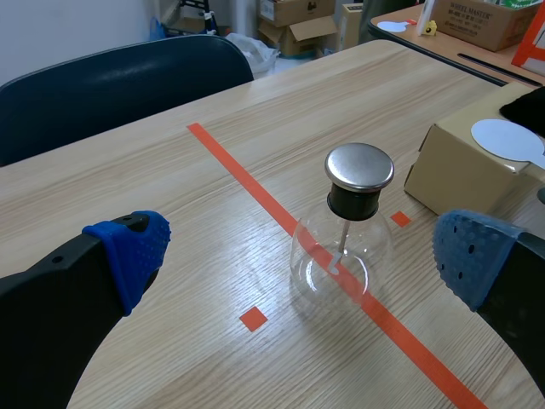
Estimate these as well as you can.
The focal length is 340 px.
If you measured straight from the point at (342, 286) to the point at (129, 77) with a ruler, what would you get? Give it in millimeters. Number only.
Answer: 482
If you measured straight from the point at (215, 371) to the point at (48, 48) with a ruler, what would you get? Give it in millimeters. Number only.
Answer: 1165
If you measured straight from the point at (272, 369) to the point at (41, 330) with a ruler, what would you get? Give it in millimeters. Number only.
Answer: 257
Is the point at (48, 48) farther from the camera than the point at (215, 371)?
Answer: Yep.
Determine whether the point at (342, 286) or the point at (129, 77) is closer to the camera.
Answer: point at (342, 286)
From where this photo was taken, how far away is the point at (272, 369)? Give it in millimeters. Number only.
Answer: 291
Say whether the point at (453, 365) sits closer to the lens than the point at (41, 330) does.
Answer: Nope.
